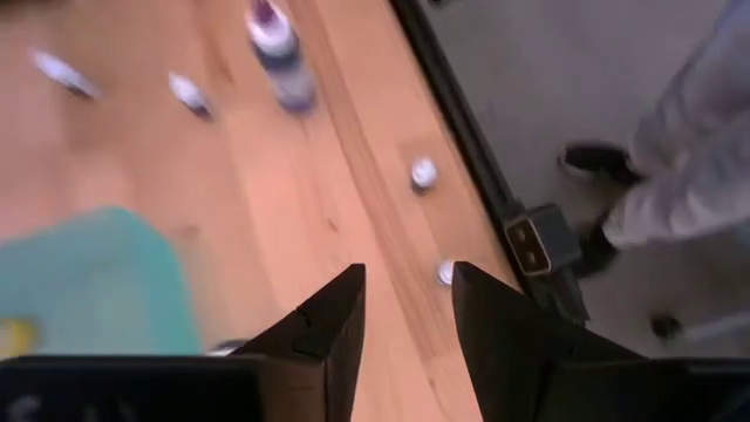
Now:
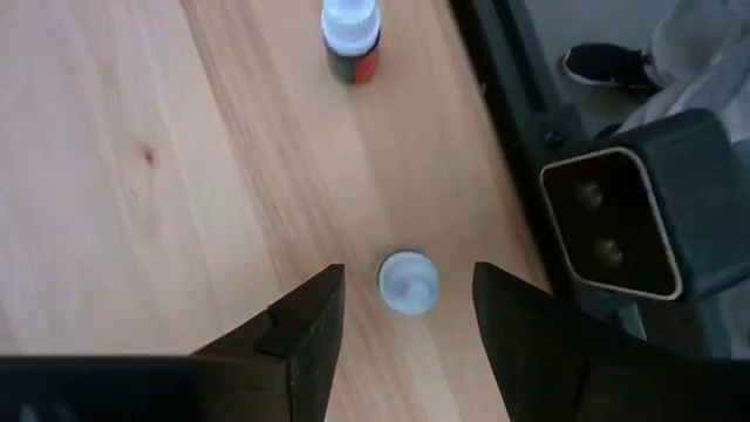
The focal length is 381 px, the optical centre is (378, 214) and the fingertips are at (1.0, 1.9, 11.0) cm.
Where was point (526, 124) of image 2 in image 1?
[499, 208]
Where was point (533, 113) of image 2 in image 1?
[502, 204]
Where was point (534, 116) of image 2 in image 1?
[503, 205]
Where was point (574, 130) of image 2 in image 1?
[521, 210]
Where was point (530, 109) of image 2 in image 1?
[500, 202]
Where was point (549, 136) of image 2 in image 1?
[509, 213]
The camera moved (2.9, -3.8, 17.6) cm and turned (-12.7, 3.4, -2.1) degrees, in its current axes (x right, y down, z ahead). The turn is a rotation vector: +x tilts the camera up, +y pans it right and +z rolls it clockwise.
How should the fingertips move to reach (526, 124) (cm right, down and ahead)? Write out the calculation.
In image 1: (499, 208)
Lens distortion: small
With the camera's turn undone = (499, 208) rotated by (12.7, -3.4, 2.1) degrees = (479, 127)
Disparity in x = 479 - 526 = -47 px
Pixels from centre = 479 - 378 = 101 px
Depth = (focal length * move right - pixels from centre * move ahead) / disparity = (381 * 2.9 - 101 * 17.6) / (-47) = (1104.9 - 1777.6) / (-47) = -672.7 / (-47) = 14.3 cm
Right of the camera = (x - centre x) * depth / focal length = (526 - 378) * 14.3 / 381 = 5.6 cm
Down from the camera = (y - centre y) * depth / focal length = (124 - 214) * 14.3 / 381 = -3.4 cm
From the fingertips = (right, down, depth) - fingertips = (5.6, -3.4, 14.3) - (1.0, 1.9, 11.0) = (4.6, -5.3, 3.3) cm
Is that point where the fingertips would close? no
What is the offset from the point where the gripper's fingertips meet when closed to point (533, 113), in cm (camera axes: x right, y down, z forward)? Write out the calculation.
In image 1: (502, 204)
Lens distortion: small
With the camera's turn undone = (502, 204) rotated by (12.7, -3.4, 2.1) degrees = (482, 123)
Disparity in x = 482 - 533 = -51 px
Pixels from centre = 482 - 378 = 104 px
Depth = (focal length * move right - pixels from centre * move ahead) / disparity = (381 * 2.9 - 104 * 17.6) / (-51) = (1104.9 - 1830.4) / (-51) = -725.5 / (-51) = 14.2 cm
Right of the camera = (x - centre x) * depth / focal length = (533 - 378) * 14.2 / 381 = 5.8 cm
Down from the camera = (y - centre y) * depth / focal length = (113 - 214) * 14.2 / 381 = -3.8 cm
From the fingertips = (right, down, depth) - fingertips = (5.8, -3.8, 14.2) - (1.0, 1.9, 11.0) = (4.8, -5.7, 3.2) cm
Is that point where the fingertips would close? no
